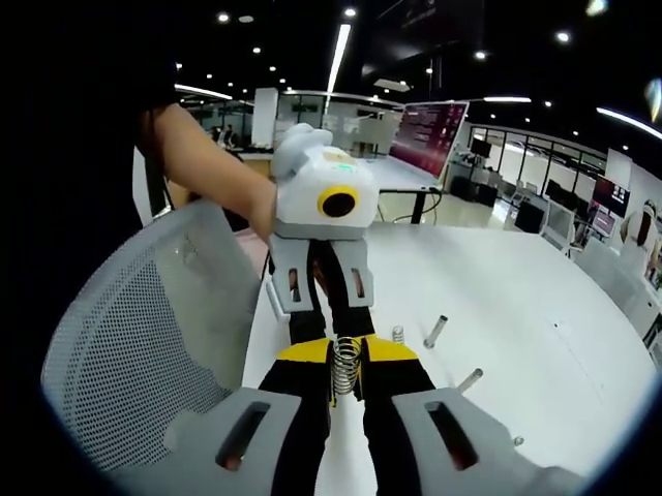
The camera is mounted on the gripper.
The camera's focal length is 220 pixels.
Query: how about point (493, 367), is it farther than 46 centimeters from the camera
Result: no
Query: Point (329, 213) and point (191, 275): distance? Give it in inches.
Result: roughly 7.6 inches
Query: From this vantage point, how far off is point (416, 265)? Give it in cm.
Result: roughly 46.1 centimeters
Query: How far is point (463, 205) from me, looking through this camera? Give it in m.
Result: roughly 4.119 meters
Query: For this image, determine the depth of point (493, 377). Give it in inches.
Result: roughly 8.2 inches
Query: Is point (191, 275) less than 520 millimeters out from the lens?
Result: yes
